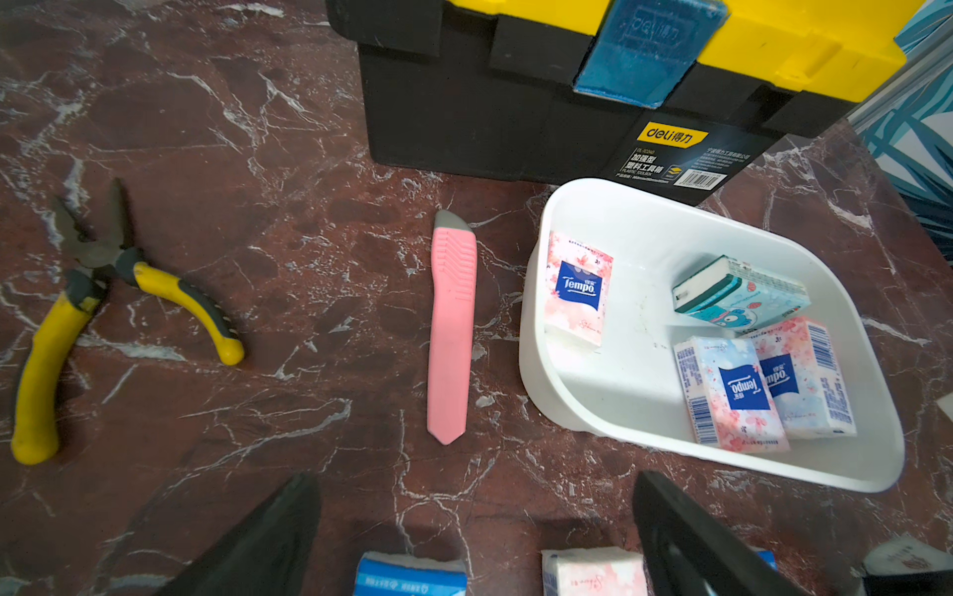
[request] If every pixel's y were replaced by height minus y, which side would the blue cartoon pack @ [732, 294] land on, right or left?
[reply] right
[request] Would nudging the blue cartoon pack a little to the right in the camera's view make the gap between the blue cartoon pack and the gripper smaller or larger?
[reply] larger
